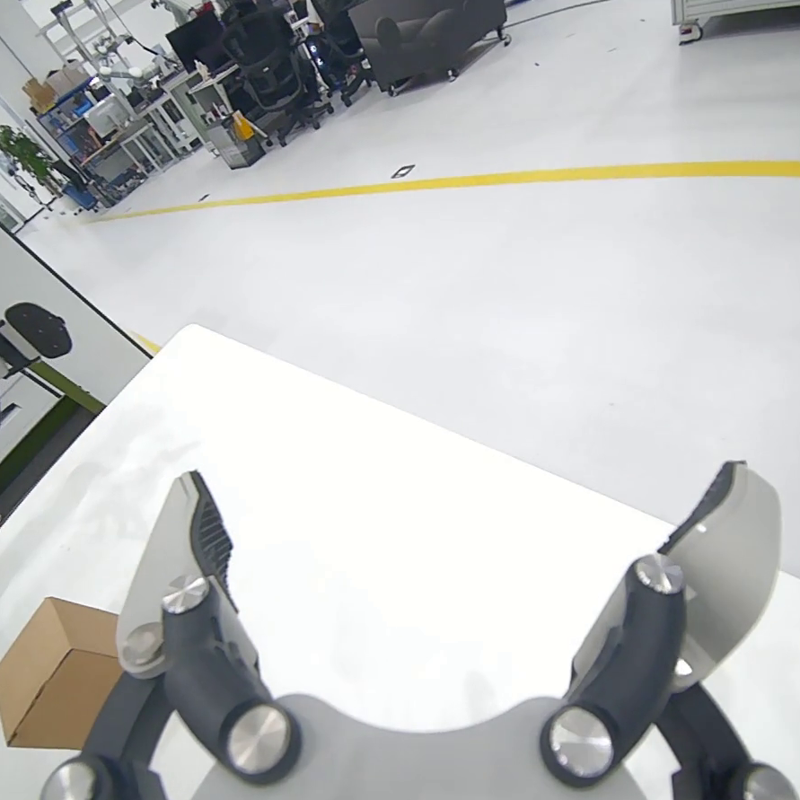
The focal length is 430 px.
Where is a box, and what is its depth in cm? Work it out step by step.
Location: (53, 666)
Edges: (17, 746), (92, 608)
Span in pixels = √((92 − 17)² + (746 − 608)²) = 157 px
Physical span ≈ 11.0 cm
Distance from the camera = focal length × physical span / span in pixels = 430 × 11.0 / 157 = 30.1 cm
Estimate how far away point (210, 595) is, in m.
0.078
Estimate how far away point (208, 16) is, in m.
2.676
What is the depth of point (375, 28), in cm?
183.0
